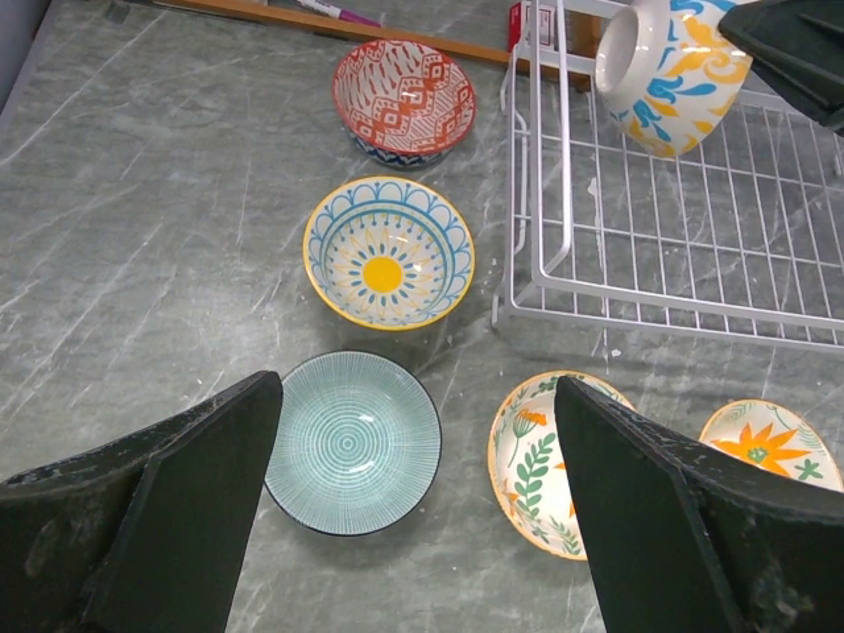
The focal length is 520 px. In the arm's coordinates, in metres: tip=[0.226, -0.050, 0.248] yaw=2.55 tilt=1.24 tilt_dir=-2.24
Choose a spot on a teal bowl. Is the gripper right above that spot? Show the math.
Teal bowl: at (359, 441)
Going straight down, the gripper lands at: (360, 460)
Gap right in the image ≈ -0.002 m
Gap up in the image ≈ 0.013 m
Image right, in the arm's axes = (cos(yaw), sin(yaw)) = (cos(2.55), sin(2.55)) = (-0.830, 0.558)
Image up, in the arm's axes = (-sin(yaw), cos(yaw)) = (-0.558, -0.830)
Move = gap right × image right + gap up × image up = -0.002 × (-0.830, 0.558) + 0.013 × (-0.558, -0.830) = (-0.006, -0.012) m
Target = tip + move = (0.226, -0.050) + (-0.006, -0.012) = (0.220, -0.062) m
Length of the move = √((-0.006)² + (-0.012)²) = 0.013 m
Lined up (within 0.02 m)? 0.013 < 0.02, so yes
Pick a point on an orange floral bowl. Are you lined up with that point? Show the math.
Orange floral bowl: at (757, 431)
Going straight down, the gripper lands at: (360, 460)
Gap right in the image ≈ 0.309 m
Gap up in the image ≈ 0.027 m
Image right, in the arm's axes = (cos(yaw), sin(yaw)) = (cos(2.55), sin(2.55)) = (-0.830, 0.558)
Image up, in the arm's axes = (-sin(yaw), cos(yaw)) = (-0.558, -0.830)
Move = gap right × image right + gap up × image up = 0.309 × (-0.830, 0.558) + 0.027 × (-0.558, -0.830) = (-0.272, 0.150) m
Target = tip + move = (0.226, -0.050) + (-0.272, 0.150) = (-0.046, 0.100) m
Length of the move = √((-0.272)² + 0.150²) = 0.311 m
Lined up (within 0.02 m)? 0.311 ≥ 0.02, so no
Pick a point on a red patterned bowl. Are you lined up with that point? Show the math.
Red patterned bowl: at (402, 95)
Going straight down, the gripper lands at: (360, 460)
Gap right in the image ≈ 0.022 m
Gap up in the image ≈ 0.317 m
Image right, in the arm's axes = (cos(yaw), sin(yaw)) = (cos(2.55), sin(2.55)) = (-0.830, 0.558)
Image up, in the arm's axes = (-sin(yaw), cos(yaw)) = (-0.558, -0.830)
Move = gap right × image right + gap up × image up = 0.022 × (-0.830, 0.558) + 0.317 × (-0.558, -0.830) = (-0.195, -0.251) m
Target = tip + move = (0.226, -0.050) + (-0.195, -0.251) = (0.031, -0.301) m
Length of the move = √((-0.195)² + (-0.251)²) = 0.318 m
Lined up (within 0.02 m)? 0.318 ≥ 0.02, so no
